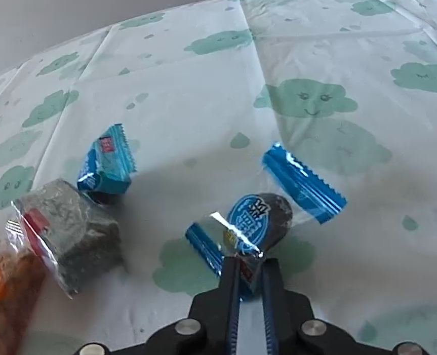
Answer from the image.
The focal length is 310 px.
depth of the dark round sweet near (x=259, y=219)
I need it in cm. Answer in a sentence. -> Its depth is about 11.6 cm.
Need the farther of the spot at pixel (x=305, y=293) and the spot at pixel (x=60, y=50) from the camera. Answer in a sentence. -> The spot at pixel (x=60, y=50) is farther.
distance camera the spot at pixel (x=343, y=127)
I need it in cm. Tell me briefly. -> 17.4 cm, roughly.
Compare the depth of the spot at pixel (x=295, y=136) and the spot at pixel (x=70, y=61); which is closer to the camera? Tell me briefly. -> Looks like the spot at pixel (x=295, y=136).
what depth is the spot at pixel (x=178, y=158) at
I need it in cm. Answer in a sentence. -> The spot at pixel (x=178, y=158) sits about 18.5 cm away.
